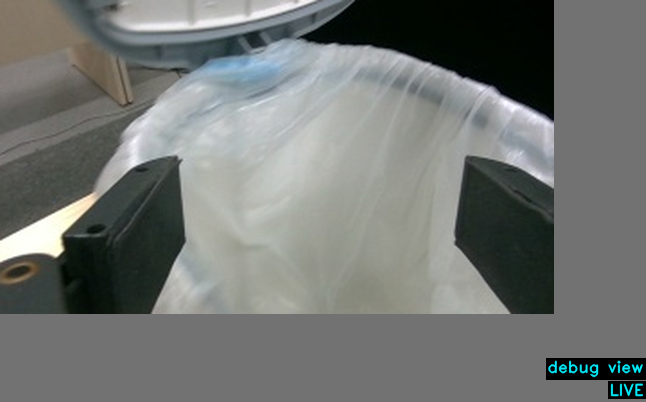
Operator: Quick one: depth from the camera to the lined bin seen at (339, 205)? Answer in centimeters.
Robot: approximately 27.0cm
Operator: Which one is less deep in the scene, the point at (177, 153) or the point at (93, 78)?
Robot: the point at (177, 153)
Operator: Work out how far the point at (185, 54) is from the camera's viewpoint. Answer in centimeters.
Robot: approximately 20.6cm
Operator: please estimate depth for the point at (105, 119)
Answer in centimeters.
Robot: approximately 169.0cm
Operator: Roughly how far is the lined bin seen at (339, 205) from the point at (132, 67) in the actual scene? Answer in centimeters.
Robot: approximately 196.7cm
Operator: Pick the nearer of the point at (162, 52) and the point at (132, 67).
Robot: the point at (162, 52)
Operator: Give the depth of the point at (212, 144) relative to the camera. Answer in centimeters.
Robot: approximately 21.1cm
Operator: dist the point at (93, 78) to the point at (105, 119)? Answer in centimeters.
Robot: approximately 31.4cm
